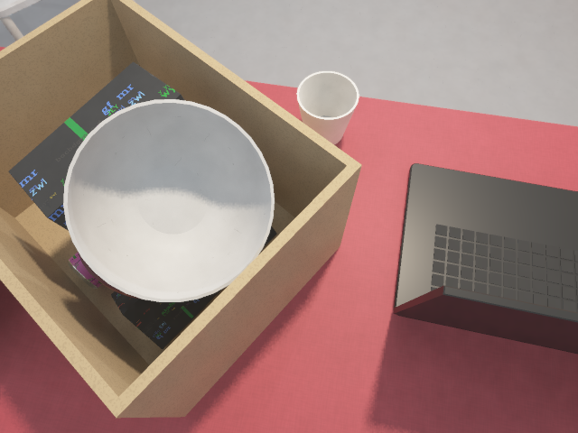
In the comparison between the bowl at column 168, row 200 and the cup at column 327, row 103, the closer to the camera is the bowl.
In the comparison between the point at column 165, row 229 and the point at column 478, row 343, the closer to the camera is the point at column 165, row 229.
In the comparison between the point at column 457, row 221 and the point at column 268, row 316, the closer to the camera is the point at column 268, row 316.
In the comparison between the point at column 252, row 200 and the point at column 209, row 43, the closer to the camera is the point at column 252, row 200.
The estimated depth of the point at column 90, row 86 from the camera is 23.3 inches.
